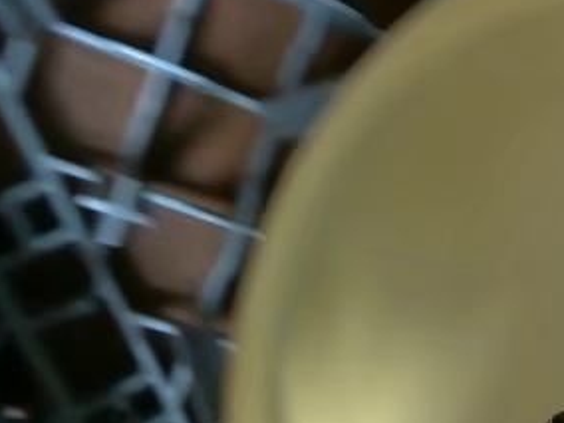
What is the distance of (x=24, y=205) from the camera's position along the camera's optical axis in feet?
0.639

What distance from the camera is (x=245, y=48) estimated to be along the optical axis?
21.5 centimetres

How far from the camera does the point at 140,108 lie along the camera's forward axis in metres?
0.209

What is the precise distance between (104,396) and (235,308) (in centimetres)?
5.0

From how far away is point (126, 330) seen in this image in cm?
20.5

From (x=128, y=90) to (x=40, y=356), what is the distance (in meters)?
0.085

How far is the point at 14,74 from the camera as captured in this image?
0.630ft

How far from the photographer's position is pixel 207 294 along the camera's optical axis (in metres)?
0.219

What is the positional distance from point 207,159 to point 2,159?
6.1cm

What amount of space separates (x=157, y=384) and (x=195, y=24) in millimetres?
115

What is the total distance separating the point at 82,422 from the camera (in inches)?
7.89

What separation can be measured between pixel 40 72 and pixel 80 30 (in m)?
0.018

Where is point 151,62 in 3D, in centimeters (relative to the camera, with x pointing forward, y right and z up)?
(20.6, -4.0, 4.6)

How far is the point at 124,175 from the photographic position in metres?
0.207

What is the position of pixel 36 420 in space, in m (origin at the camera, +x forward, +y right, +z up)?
(0.198, -0.073, -0.063)

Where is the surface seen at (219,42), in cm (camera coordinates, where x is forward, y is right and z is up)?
(21.3, -2.0, 5.5)

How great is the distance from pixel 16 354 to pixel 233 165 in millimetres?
87

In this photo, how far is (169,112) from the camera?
213 mm
